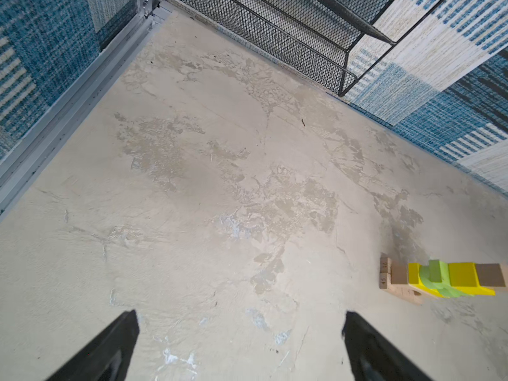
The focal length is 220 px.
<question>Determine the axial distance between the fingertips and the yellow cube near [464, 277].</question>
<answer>13.7 cm</answer>
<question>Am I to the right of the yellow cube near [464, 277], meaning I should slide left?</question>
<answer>no</answer>
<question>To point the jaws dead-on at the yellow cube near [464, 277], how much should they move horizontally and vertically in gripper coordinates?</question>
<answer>right 29.7 cm; down 14.8 cm</answer>
